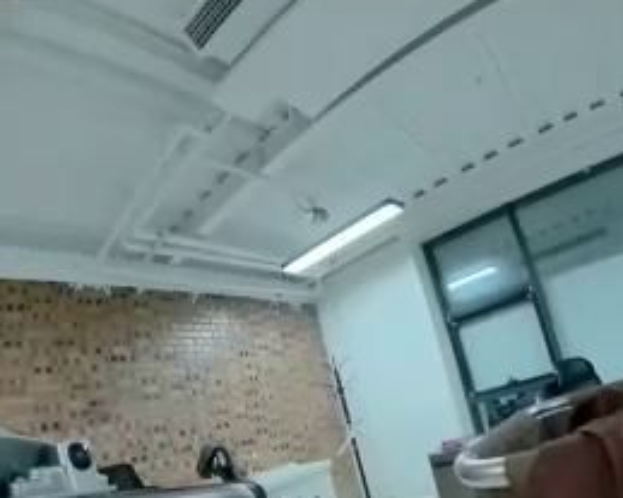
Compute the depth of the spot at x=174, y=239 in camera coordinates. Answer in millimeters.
2866
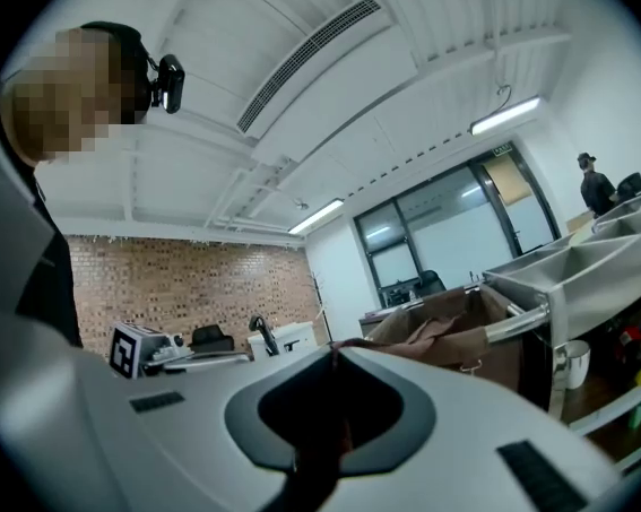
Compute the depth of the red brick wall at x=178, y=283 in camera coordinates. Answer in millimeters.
2158
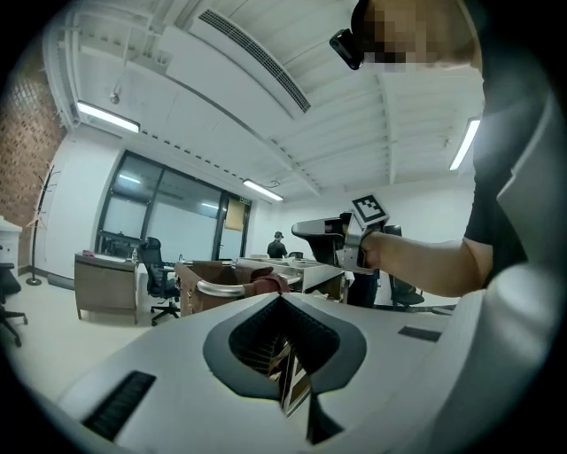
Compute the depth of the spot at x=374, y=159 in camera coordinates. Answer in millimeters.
2239
